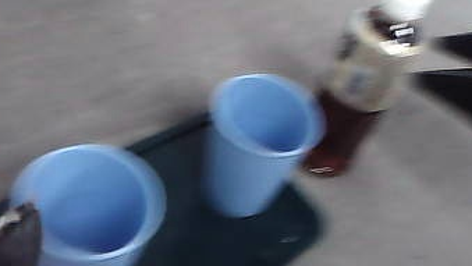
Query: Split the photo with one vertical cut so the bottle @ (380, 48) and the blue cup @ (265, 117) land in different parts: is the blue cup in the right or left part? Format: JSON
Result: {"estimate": "left"}
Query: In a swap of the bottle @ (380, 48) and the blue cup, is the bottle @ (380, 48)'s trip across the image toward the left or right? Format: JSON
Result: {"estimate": "left"}
